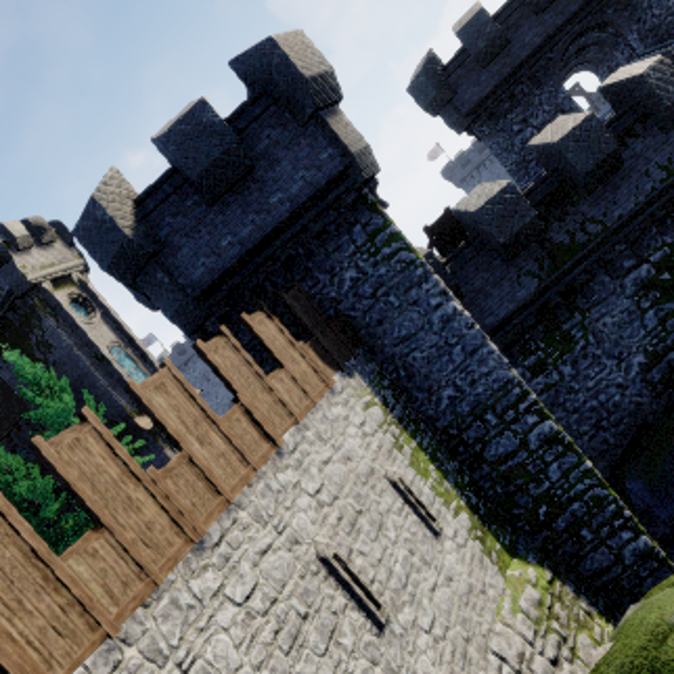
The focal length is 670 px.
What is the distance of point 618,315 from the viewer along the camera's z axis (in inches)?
898

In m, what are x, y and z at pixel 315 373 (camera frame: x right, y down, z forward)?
(-0.49, 0.79, 13.53)

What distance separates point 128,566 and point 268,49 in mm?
12382

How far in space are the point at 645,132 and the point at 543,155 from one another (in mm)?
2989

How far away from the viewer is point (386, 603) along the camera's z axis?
10.4 meters

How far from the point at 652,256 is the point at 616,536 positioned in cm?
994

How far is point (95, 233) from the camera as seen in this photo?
15.3 m

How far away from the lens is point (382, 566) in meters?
11.0

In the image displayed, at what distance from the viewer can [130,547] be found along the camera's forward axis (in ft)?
23.5

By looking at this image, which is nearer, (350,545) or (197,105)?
(350,545)

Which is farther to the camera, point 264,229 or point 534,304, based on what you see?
point 534,304

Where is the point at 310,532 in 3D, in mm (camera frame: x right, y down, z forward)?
(-417, 3044, 10077)

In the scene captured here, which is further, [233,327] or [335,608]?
[233,327]

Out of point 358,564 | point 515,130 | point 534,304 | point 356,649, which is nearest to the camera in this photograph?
point 356,649

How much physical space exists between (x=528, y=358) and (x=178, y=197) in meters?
12.3

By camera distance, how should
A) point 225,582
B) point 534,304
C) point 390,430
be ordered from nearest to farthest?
point 225,582
point 390,430
point 534,304

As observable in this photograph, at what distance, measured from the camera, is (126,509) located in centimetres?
752

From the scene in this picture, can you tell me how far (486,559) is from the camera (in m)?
14.2

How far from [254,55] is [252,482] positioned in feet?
34.1

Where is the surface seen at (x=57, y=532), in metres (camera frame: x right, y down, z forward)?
(-15.54, 10.82, 34.35)

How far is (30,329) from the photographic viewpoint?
3842 centimetres

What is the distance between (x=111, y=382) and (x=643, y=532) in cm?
3017

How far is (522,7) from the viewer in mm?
30871
